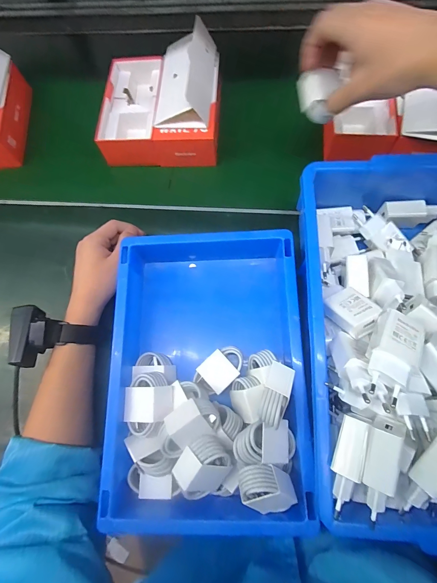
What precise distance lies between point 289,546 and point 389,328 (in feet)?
0.744

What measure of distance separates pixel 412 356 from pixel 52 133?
72.4 centimetres

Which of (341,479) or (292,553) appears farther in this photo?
(292,553)

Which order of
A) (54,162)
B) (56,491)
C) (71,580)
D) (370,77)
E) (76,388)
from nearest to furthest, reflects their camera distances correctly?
(71,580) → (370,77) → (56,491) → (76,388) → (54,162)

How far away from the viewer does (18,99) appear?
51.1 centimetres

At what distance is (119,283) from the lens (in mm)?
342

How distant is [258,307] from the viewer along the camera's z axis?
385 mm

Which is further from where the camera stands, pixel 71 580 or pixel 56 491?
pixel 56 491

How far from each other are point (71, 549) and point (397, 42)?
0.509m

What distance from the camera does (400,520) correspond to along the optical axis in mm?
249

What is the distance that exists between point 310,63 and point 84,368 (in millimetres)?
434

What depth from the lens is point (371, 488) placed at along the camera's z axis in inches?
9.09

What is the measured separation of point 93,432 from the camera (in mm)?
354

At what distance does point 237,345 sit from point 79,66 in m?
1.339

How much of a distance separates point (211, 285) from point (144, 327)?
103mm

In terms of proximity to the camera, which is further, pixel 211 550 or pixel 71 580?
pixel 211 550

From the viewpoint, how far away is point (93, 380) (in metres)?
0.367

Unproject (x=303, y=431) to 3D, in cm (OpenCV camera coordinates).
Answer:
(8.4, 13.8, 28.6)

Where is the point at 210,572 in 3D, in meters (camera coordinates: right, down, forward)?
(-0.008, 0.262, 0.271)

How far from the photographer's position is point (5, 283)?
0.428 meters

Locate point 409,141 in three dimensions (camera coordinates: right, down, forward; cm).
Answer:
(26.3, -20.8, 40.1)

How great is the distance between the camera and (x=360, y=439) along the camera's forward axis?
0.782ft

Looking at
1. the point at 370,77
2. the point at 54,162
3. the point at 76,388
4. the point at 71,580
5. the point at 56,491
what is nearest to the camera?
the point at 71,580
